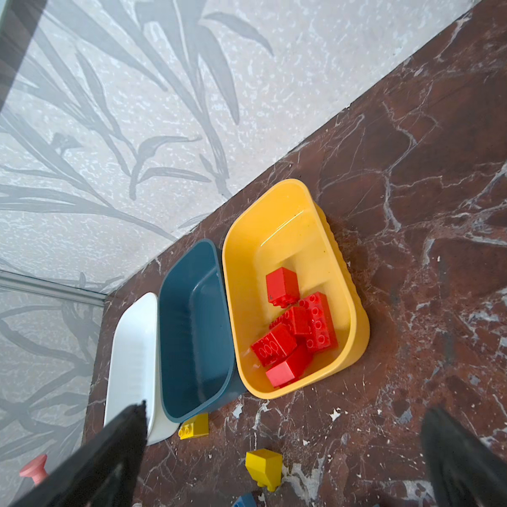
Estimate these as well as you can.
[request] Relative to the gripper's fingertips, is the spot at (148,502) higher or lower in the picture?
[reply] In the picture, the spot at (148,502) appears lower than the gripper's fingertips.
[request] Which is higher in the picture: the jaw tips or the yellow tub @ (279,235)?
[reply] The yellow tub @ (279,235) is higher in the picture.
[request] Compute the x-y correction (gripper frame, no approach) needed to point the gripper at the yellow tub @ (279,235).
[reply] Move 0.6 cm to the right and 9.0 cm down.
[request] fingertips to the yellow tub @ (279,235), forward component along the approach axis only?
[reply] It's 35.7 cm.
